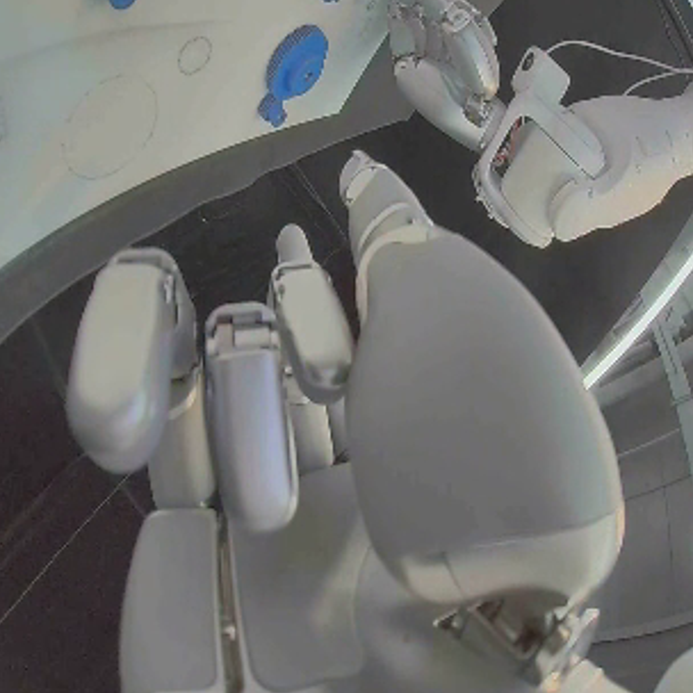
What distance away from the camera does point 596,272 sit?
71.3cm

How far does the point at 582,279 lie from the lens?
29.26 inches

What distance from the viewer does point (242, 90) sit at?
0.205 m

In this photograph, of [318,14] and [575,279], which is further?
[575,279]

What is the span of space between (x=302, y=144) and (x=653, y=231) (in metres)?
0.970

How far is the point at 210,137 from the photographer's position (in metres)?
0.221

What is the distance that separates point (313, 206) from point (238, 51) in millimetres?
804

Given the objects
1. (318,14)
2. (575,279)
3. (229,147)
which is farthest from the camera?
(575,279)

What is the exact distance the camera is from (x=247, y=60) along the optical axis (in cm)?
18.0

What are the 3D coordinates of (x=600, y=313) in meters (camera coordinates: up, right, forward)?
(0.052, 0.816, 0.773)

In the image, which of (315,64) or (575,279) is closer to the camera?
(315,64)

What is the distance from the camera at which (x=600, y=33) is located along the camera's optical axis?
0.355 metres

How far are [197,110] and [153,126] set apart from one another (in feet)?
0.119

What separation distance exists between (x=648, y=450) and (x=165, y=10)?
306.1 centimetres

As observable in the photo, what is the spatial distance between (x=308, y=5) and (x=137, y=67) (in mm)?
134

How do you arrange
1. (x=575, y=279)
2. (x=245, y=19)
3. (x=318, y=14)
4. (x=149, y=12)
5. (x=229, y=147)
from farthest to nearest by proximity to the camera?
(x=575, y=279) → (x=229, y=147) → (x=318, y=14) → (x=245, y=19) → (x=149, y=12)

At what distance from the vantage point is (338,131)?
441 mm

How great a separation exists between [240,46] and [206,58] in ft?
0.091

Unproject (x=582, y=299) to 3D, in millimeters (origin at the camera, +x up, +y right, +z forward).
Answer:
(91, 739, 779)

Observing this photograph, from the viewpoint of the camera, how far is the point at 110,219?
0.638 ft

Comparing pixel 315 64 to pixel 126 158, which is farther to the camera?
pixel 315 64

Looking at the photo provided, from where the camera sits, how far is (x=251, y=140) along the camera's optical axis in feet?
0.909

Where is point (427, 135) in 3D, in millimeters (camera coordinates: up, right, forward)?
(462, 218, 736)
